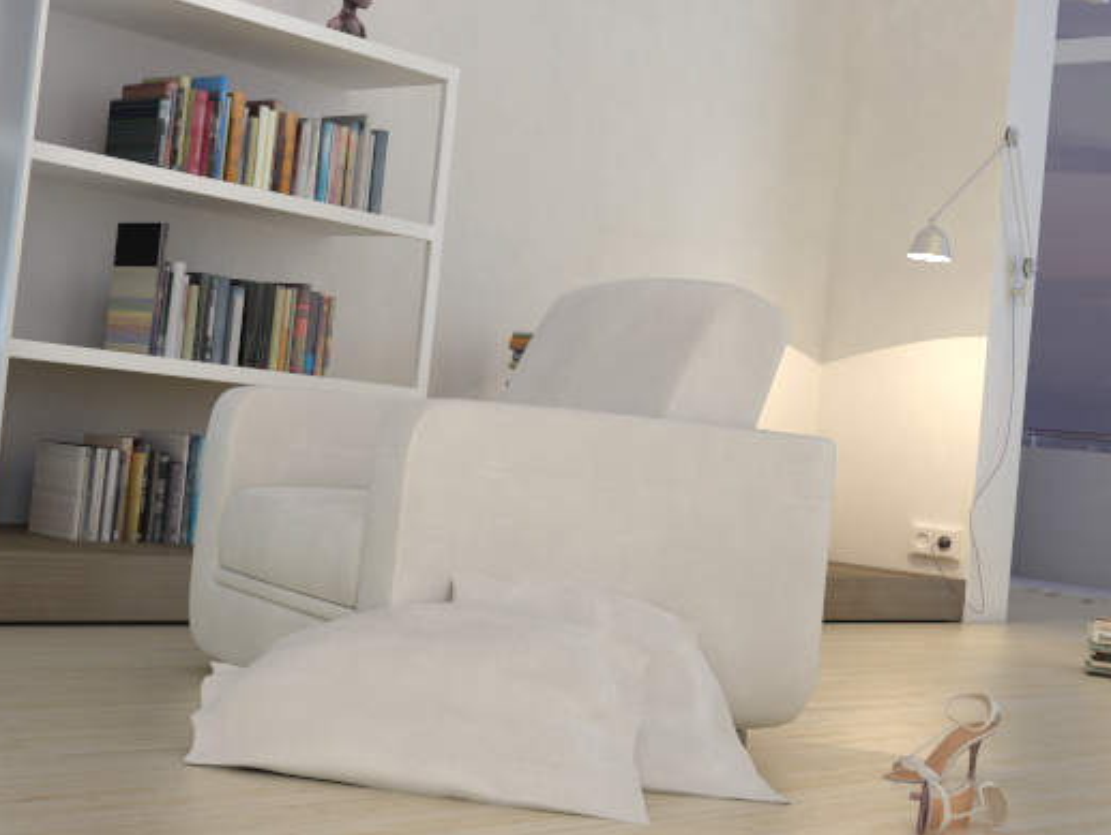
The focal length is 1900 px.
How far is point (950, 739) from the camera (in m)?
3.325
